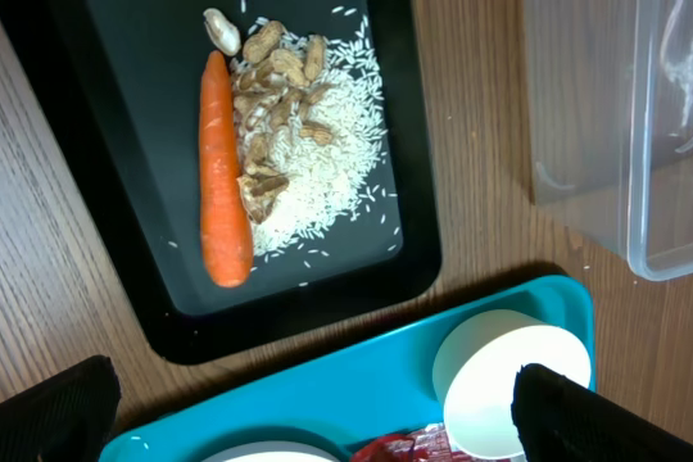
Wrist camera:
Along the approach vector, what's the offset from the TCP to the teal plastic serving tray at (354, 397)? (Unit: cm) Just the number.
18
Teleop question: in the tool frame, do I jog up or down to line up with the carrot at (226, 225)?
down
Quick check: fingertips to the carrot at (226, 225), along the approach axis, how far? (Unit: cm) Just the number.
15
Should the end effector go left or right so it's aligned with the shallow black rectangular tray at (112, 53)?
left
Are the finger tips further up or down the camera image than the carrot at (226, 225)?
down
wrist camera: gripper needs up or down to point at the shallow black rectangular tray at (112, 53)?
up
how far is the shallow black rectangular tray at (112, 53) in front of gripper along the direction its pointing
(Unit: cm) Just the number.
17
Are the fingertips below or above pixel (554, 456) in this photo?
above
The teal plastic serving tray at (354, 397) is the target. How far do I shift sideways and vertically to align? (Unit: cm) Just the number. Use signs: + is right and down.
(3, 20)
